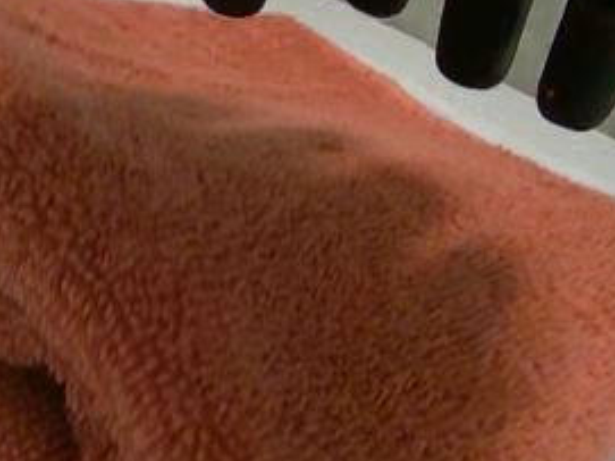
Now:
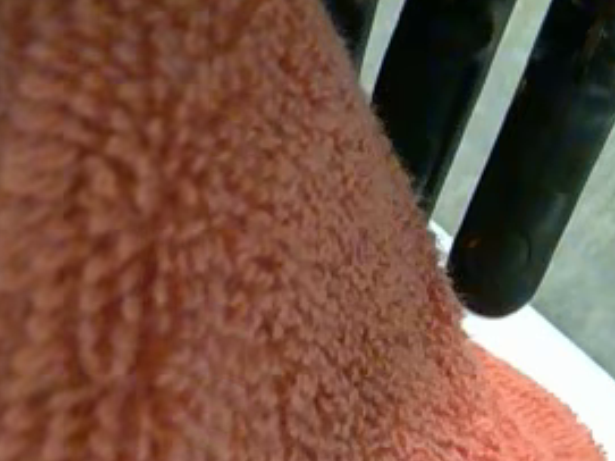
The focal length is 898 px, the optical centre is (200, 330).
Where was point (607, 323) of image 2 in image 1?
out of view
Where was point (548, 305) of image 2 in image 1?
out of view
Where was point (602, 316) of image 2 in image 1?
out of view
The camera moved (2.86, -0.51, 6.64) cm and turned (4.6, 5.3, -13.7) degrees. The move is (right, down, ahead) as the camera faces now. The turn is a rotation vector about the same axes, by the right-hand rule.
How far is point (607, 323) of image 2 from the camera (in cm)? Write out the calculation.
Match in image 1: out of view, so can't triangulate
Estimated depth ≈ 57.5 cm
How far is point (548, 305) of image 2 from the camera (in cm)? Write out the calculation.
Match in image 1: out of view, so can't triangulate
Estimated depth ≈ 59.5 cm
